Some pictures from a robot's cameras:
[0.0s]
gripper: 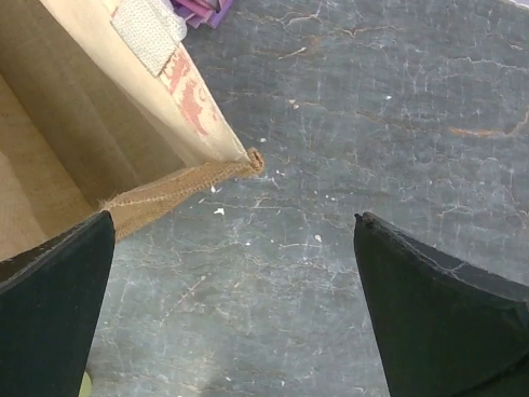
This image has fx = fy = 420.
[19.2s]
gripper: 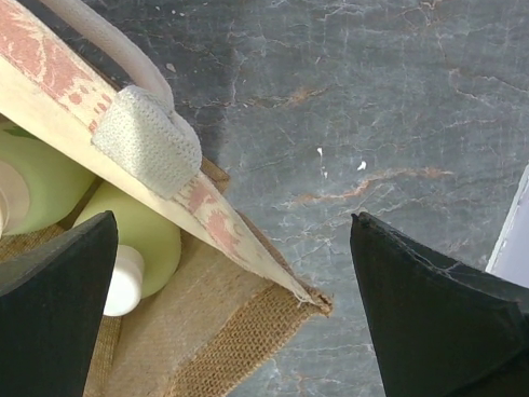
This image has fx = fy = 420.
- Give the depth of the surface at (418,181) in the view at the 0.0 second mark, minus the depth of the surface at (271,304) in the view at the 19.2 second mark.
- 30.6 cm
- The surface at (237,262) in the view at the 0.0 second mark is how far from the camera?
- 45.6 cm
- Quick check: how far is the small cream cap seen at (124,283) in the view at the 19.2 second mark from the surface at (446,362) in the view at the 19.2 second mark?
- 18.6 cm
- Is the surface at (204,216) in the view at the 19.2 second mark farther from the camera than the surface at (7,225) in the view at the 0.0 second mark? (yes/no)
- no
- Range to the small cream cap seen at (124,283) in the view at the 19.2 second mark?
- 23.3 cm
